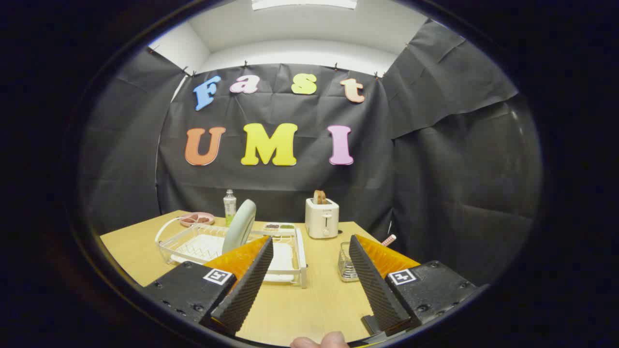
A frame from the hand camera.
Out of the surface at x=235, y=282 and the surface at x=410, y=219, which is closer in?
[A] the surface at x=235, y=282
[B] the surface at x=410, y=219
=> [A]
Which one is less deep in the scene, the surface at x=378, y=75 or the surface at x=418, y=243?
[A] the surface at x=418, y=243
[B] the surface at x=378, y=75
=> [A]
What's the length of the vector from the surface at x=235, y=282 to the surface at x=413, y=113?
[A] 1097 millimeters
[B] 1888 millimeters
[C] 3250 millimeters
[D] 5592 millimeters
=> [A]
